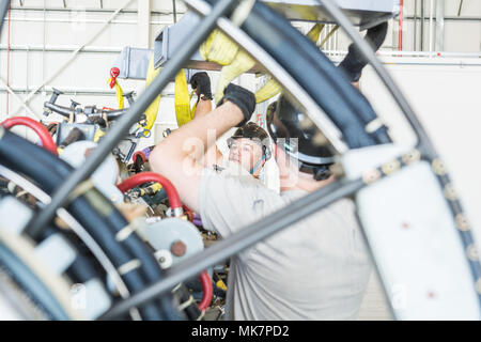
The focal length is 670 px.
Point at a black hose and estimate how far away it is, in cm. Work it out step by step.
Pixel: (144, 261)
Edges: (113, 212), (179, 319)
Size in the image = sqrt((179 - 113)^2 + (319 - 212)^2) = 126 px
Actual size: about 26.7 cm
Distance from the camera = focal length * actual size / size in the image = 670 * 26.7 / 126 = 142.0 cm
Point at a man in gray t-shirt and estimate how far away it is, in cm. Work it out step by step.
Pixel: (237, 202)
Edges: (207, 114), (338, 317)
Size in the image = sqrt((338 - 207)^2 + (317 - 114)^2) = 242 px
Actual size: about 72.9 cm
Distance from the camera = focal length * actual size / size in the image = 670 * 72.9 / 242 = 201.8 cm
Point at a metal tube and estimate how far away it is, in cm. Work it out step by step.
Pixel: (239, 242)
Edges: (101, 319), (359, 180)
Size in the image = sqrt((359 - 101)^2 + (319 - 180)^2) = 293 px
Actual size: about 59.4 cm
Distance from the camera = focal length * actual size / size in the image = 670 * 59.4 / 293 = 135.8 cm
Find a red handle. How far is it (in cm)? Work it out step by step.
Pixel: (152, 179)
Edges: (125, 180), (180, 198)
Size in the image = sqrt((180 - 125)^2 + (198 - 180)^2) = 58 px
Actual size: about 18.3 cm
Distance from the camera = focal length * actual size / size in the image = 670 * 18.3 / 58 = 211.4 cm
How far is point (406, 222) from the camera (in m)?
1.373
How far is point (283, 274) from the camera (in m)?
2.017
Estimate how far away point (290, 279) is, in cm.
202.3
